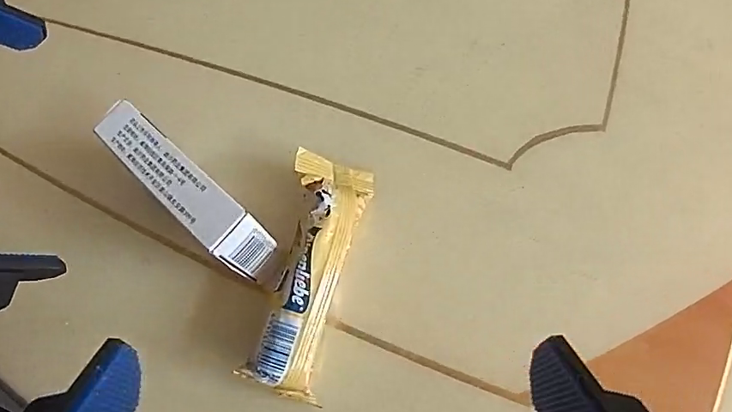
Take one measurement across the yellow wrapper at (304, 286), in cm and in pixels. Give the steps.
Physical size ~ 10.5 cm
Edges: (276, 391), (338, 165)
Size in pixels = sqrt((338 - 276)**2 + (391 - 165)**2) = 234 px
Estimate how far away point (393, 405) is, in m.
0.214
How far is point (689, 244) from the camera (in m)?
0.216
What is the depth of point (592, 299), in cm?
21.6
